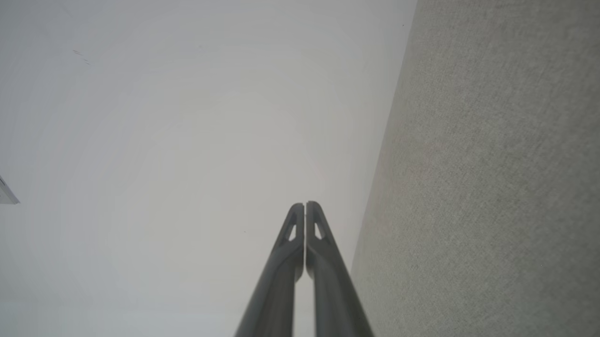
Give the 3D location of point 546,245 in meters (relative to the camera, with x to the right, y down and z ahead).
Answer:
(0.136, 0.042, 0.122)

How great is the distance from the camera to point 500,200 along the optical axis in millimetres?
152

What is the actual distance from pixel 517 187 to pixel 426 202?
0.333 ft

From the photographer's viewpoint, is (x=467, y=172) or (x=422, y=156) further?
(x=422, y=156)

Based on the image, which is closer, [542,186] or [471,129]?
[542,186]

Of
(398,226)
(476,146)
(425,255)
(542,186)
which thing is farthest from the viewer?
(398,226)

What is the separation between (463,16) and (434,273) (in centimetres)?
23.6

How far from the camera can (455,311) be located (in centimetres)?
19.1

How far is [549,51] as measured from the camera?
0.122 metres

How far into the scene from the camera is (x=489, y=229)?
0.160m

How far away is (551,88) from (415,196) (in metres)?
0.162

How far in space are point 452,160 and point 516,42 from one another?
0.095 meters

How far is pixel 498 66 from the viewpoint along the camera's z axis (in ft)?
0.517

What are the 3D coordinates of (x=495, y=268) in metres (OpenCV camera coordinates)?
(0.133, 0.069, 0.154)

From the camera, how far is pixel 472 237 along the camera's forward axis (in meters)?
0.175

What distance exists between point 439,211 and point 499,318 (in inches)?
3.57

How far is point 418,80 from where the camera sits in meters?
0.280

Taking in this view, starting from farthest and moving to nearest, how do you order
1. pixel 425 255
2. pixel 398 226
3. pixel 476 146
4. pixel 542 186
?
pixel 398 226 → pixel 425 255 → pixel 476 146 → pixel 542 186

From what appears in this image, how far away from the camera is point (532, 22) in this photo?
13.2 centimetres

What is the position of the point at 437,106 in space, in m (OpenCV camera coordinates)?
(0.138, -0.063, 0.232)

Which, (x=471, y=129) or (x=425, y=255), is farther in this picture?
(x=425, y=255)

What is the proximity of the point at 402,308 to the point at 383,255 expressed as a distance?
0.282 ft

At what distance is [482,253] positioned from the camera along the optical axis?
0.540ft
